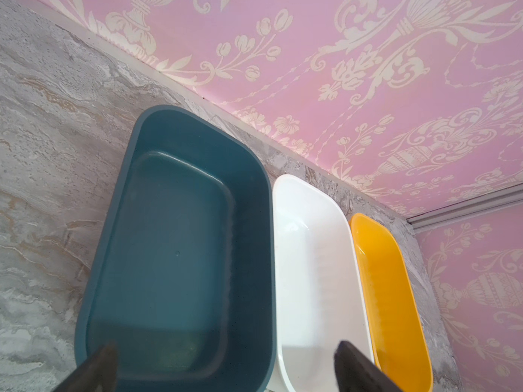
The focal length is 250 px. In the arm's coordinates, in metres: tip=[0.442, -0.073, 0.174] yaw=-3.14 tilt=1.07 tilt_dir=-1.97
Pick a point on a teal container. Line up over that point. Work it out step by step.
Teal container: pixel (180, 291)
Going straight down, the gripper lands at: (111, 353)
Offset right in the picture ≈ 0.056 m
Offset up in the picture ≈ 0.052 m
Picture right, in the arm's axes = (cos(yaw), sin(yaw)) = (cos(-3.14), sin(-3.14)) = (-1.000, -0.002)
Picture up, in the arm's axes = (-sin(yaw), cos(yaw)) = (0.002, -1.000)
Move = offset right * picture right + offset up * picture up = 0.056 * (-1.000, -0.002) + 0.052 * (0.002, -1.000) = (-0.056, -0.052) m
Target = tip + move = (0.442, -0.073) + (-0.056, -0.052) = (0.386, -0.125) m
Length of the move = sqrt((-0.056)^2 + (-0.052)^2) = 0.076 m
Lined up before the move (within 0.02 m)? 0.076 >= 0.02, so no
